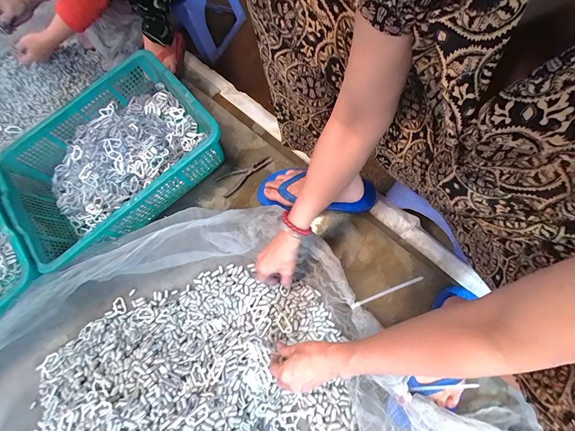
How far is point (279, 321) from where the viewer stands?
53.7 centimetres

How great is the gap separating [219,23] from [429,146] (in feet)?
3.023

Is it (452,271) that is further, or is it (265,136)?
(265,136)

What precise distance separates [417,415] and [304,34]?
22.51 inches

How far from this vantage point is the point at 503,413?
1.526ft

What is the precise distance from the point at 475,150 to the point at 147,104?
78.0 cm

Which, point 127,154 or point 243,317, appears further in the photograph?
point 127,154

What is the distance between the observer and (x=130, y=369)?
20.30 inches

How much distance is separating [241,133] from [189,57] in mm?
344

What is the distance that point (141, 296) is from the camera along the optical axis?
0.622m

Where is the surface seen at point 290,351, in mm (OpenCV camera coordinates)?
(6, 216, 444)

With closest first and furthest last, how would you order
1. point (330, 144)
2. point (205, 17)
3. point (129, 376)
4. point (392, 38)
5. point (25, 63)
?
1. point (392, 38)
2. point (330, 144)
3. point (129, 376)
4. point (25, 63)
5. point (205, 17)

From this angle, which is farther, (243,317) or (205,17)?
(205,17)

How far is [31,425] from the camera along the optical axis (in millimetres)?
567

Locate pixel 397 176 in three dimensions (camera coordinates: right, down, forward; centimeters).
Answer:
(19.5, -7.0, 49.5)

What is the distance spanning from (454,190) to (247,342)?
440 mm

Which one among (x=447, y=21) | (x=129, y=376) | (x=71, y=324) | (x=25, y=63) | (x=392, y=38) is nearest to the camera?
(x=447, y=21)

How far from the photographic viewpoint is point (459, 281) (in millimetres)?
548

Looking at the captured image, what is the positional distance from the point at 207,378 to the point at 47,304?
0.353 meters

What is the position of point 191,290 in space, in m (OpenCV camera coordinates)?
(-0.211, 0.166, 0.613)

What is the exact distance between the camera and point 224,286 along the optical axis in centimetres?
59.0

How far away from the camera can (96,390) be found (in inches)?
19.56

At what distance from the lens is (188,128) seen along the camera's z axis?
736mm
